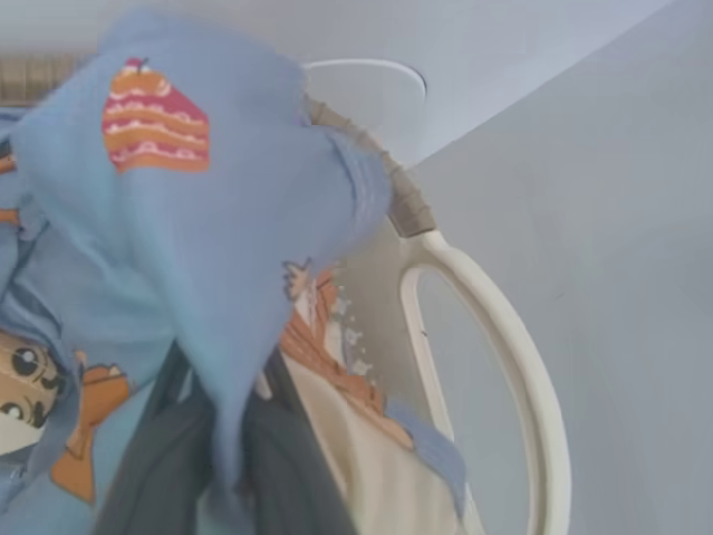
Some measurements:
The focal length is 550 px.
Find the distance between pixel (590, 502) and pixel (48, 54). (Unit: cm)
Roughly 41.0 centimeters
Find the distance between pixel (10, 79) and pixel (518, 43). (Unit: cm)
Roughly 15.6 centimeters
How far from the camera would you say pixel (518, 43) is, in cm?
Roughly 19.0 centimeters
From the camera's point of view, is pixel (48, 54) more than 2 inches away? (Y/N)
Y
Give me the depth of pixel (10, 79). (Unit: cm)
Roughly 11.8 centimeters
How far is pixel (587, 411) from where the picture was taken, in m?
Roughly 0.415 meters
